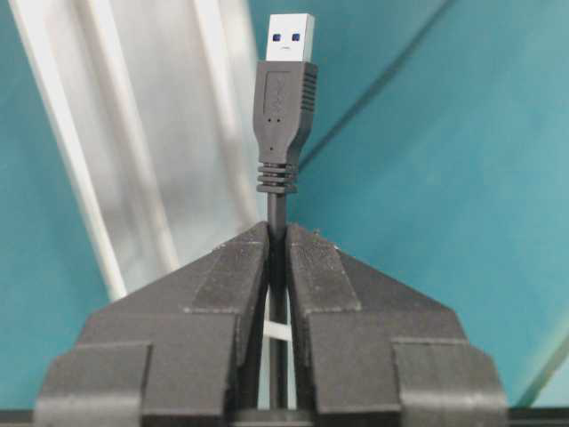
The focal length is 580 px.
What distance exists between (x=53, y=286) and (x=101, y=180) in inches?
1.60

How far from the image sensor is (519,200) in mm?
299

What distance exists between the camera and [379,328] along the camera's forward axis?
0.261 ft

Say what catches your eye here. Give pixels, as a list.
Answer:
- thin black USB cable (283, 116)

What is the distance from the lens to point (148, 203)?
205mm

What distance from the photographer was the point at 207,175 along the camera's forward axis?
21.3 cm

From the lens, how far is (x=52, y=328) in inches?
7.99

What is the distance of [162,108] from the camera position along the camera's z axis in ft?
0.646

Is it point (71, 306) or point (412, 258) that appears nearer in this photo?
point (71, 306)

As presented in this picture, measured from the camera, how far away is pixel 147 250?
20.9 centimetres

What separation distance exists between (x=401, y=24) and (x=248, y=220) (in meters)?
0.100

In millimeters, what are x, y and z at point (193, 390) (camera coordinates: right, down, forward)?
(-10, 20, 68)

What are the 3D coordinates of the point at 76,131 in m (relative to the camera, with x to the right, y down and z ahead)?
(-0.065, -0.029, 0.185)

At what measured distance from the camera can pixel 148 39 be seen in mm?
187

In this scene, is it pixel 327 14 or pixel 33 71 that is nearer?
pixel 33 71

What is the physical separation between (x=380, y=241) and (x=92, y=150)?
0.441 ft

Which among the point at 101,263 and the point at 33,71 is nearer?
the point at 33,71

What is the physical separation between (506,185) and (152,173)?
0.181 meters
